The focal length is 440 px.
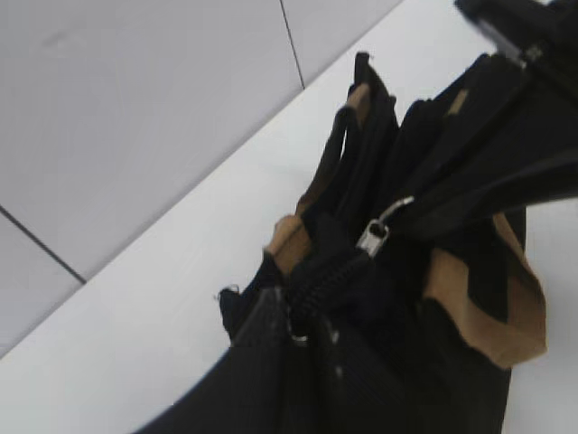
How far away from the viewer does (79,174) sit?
1.591 ft

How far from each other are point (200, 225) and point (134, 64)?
0.193 metres

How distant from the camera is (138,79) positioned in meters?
0.492

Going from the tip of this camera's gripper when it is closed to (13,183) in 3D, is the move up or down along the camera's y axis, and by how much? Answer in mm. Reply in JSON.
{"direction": "up", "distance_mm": 53}

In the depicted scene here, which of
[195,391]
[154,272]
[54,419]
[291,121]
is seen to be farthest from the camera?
[291,121]

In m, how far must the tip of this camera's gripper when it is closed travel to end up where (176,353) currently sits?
0.344

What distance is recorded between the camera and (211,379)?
7.7cm

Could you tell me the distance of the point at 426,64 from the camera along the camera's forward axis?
59.5cm

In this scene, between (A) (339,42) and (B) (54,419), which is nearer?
(B) (54,419)

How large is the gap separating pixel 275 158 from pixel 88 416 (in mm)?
339

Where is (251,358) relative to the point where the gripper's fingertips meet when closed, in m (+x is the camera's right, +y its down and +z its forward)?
(-0.010, -0.006, -0.037)

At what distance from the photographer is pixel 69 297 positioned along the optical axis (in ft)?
1.751

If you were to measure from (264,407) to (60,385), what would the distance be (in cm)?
46.2

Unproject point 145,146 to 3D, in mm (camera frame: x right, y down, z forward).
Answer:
(-170, -66, 531)

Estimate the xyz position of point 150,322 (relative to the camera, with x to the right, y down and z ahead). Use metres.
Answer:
(-0.143, 0.124, 0.462)

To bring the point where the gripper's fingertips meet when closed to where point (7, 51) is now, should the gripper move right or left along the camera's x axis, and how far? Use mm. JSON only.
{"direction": "left", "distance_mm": 251}

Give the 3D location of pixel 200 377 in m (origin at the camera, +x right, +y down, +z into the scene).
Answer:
(-0.081, 0.159, 0.405)

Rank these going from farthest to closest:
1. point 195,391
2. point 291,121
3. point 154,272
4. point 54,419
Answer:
point 291,121 > point 154,272 > point 54,419 > point 195,391

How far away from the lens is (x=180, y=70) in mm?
525

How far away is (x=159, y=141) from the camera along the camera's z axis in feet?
1.774

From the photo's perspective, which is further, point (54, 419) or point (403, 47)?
point (403, 47)

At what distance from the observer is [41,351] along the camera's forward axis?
0.479 meters

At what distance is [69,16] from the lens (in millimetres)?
419

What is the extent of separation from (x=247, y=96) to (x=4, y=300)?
376mm

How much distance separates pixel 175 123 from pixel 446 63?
1.170 ft

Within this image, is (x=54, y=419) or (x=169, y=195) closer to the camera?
(x=54, y=419)

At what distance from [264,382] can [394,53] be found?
0.627 m
